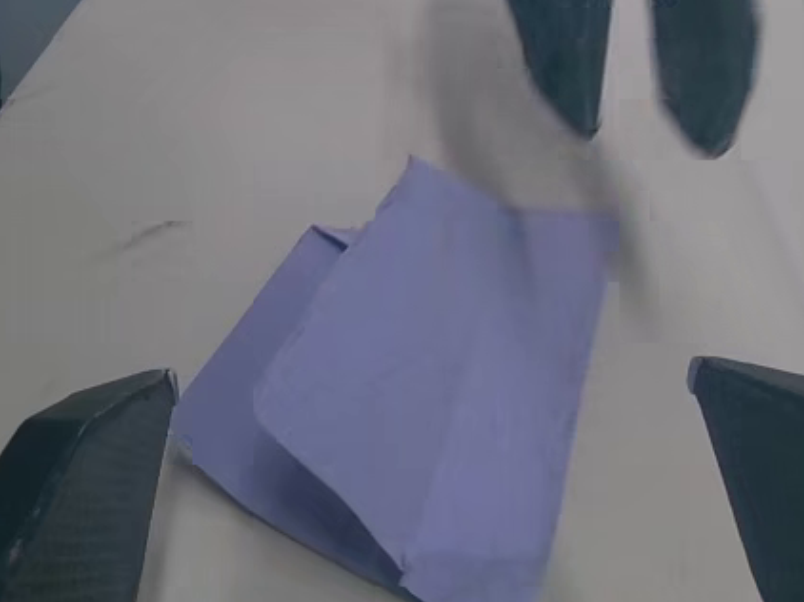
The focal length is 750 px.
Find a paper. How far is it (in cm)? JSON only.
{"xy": [410, 359], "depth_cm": 15.6}
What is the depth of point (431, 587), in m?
0.130
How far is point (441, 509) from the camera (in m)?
0.139
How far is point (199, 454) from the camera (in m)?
0.131
